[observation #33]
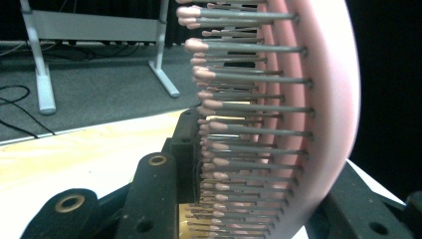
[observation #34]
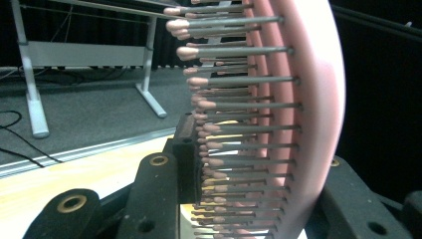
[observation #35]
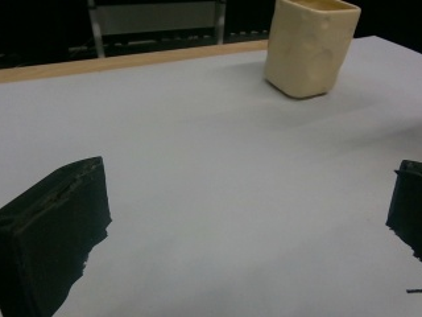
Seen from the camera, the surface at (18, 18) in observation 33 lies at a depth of 134cm.
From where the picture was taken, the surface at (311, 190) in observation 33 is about 6cm away.
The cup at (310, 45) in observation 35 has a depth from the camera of 33cm.
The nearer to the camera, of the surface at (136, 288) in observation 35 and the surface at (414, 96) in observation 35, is the surface at (136, 288) in observation 35.
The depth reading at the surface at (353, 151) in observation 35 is 30cm.
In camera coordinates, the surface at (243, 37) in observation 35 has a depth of 238cm.
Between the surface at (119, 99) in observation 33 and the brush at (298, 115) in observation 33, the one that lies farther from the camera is the surface at (119, 99) in observation 33.
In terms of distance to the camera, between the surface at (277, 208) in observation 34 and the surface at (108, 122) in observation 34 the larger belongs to the surface at (108, 122) in observation 34.
